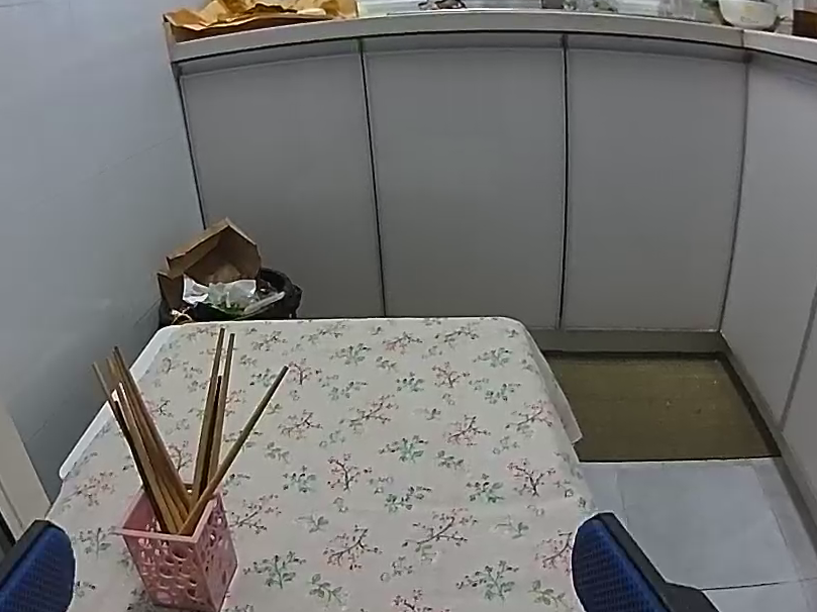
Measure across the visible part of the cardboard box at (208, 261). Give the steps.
Physical size ≈ 20.8 cm
Opposite edges: (159, 281), (253, 243)
Apparent size = √((253 - 159)² + (281 - 243)²) = 101 px
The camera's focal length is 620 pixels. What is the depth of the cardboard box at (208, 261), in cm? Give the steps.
Depth = focal length × physical size / apparent size = 620 × 20.8 / 101 = 127.7 cm
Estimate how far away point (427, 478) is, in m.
0.663
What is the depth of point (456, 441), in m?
0.709
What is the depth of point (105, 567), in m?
0.583
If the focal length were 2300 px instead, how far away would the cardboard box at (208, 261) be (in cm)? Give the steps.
Depth = focal length × physical size / apparent size = 2300 × 20.8 / 101 = 473.7 cm
